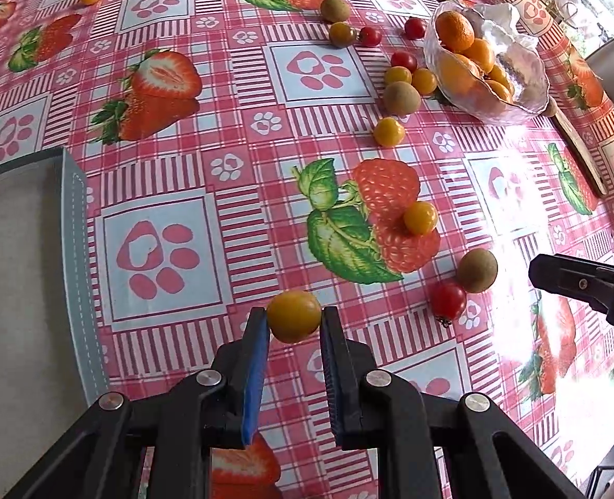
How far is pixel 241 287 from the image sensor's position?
0.17 m

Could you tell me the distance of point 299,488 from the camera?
0.480ft

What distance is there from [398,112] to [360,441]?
0.21 m

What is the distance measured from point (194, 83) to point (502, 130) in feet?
0.86

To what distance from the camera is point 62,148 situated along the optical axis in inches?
5.38

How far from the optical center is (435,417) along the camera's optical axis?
0.07 m

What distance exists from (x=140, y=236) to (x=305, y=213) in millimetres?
97

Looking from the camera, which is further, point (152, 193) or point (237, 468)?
point (152, 193)

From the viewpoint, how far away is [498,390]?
7.04 inches

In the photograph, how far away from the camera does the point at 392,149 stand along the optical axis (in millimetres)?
210

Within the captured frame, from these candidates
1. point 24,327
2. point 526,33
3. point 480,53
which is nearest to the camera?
point 24,327

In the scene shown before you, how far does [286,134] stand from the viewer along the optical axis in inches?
7.80

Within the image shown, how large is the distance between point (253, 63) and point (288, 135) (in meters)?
0.07

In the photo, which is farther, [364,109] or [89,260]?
[364,109]

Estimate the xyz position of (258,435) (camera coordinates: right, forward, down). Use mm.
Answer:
(-25, 151, 100)

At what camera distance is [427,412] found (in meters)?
0.07

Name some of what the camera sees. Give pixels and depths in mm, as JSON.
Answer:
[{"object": "grey tray", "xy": [78, 253], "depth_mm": 136}, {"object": "yellow cherry tomato", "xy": [294, 314], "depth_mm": 110}]

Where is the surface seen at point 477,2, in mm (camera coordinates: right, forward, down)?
(251, 311, -347)
